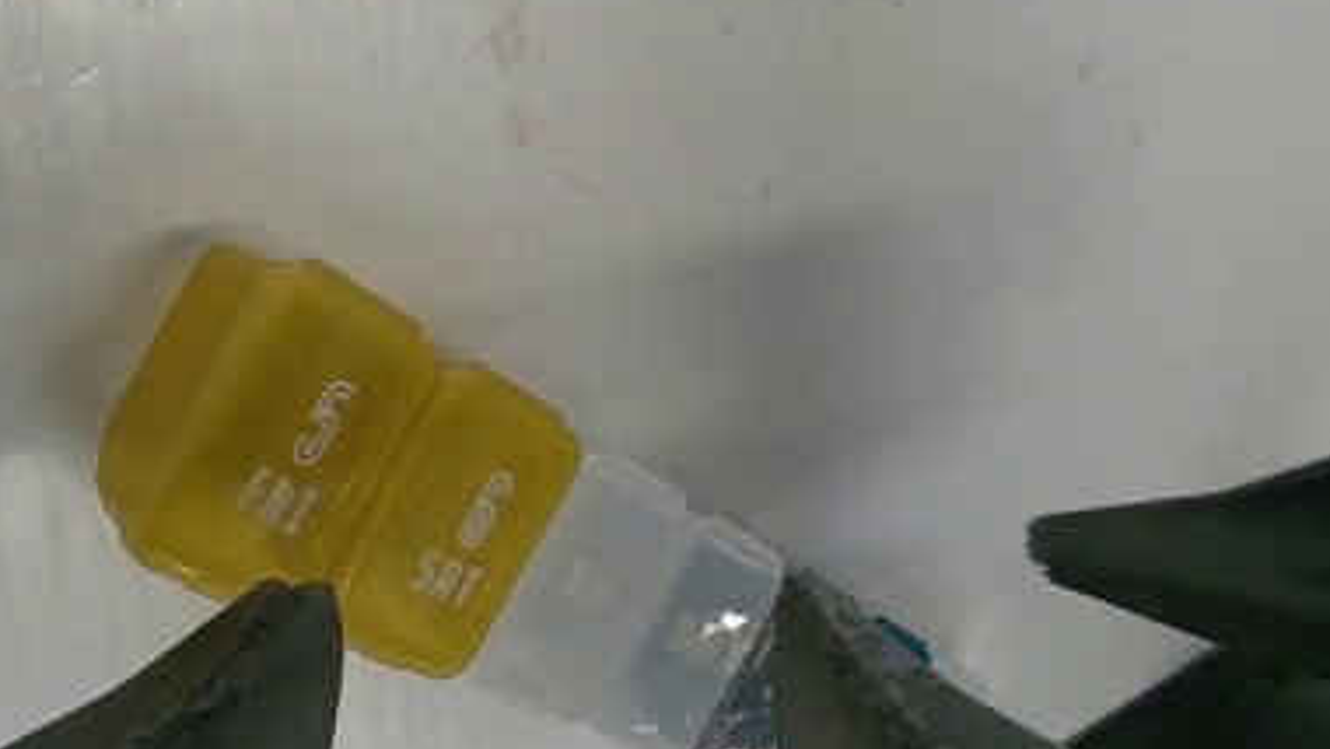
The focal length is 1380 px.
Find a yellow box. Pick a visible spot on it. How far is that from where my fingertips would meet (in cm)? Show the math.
Where the fingertips would meet: at (548, 607), depth ≈ 14.9 cm
Yellow box: at (481, 477), depth ≈ 18.4 cm
Forward = object depth − fingertip depth = 18.4 − 14.9 = 3.5 cm
Right of the fingertips ≈ -0.9 cm
Down from the fingertips ≈ -1.3 cm
Straight-line distance = √(forward² + right² + down²) = √(3.5² + (-0.9)² + (-1.3)²) = 3.8 cm
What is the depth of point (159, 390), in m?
0.167
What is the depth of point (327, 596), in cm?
14.6
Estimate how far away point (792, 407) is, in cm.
25.9
